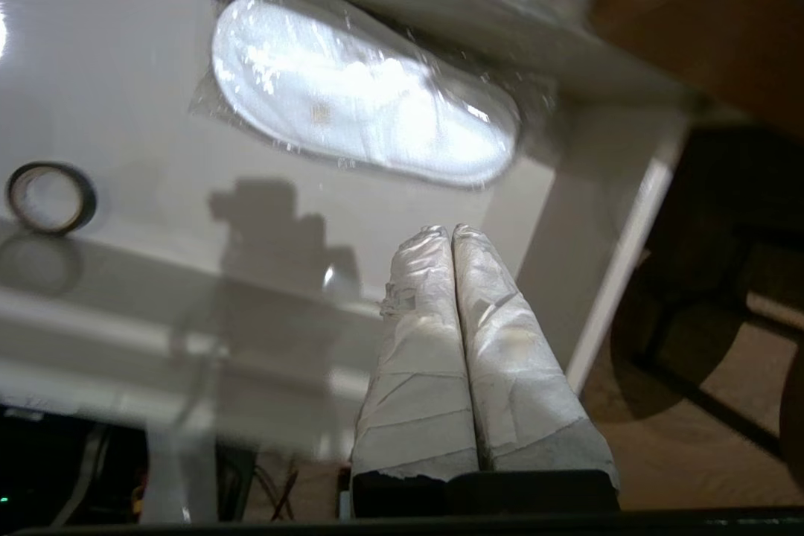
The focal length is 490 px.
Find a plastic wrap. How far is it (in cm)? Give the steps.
Position in the image: (321, 83)
Edges: (214, 37), (516, 153)
Size in the image = sqrt((516 - 214)**2 + (153 - 37)**2) = 324 px
Real size ~ 27.4 cm
Depth = focal length * real size / size in the image = 490 * 27.4 / 324 = 41.4 cm
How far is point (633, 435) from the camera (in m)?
1.095
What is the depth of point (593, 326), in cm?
38.1
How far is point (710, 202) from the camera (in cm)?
97.5
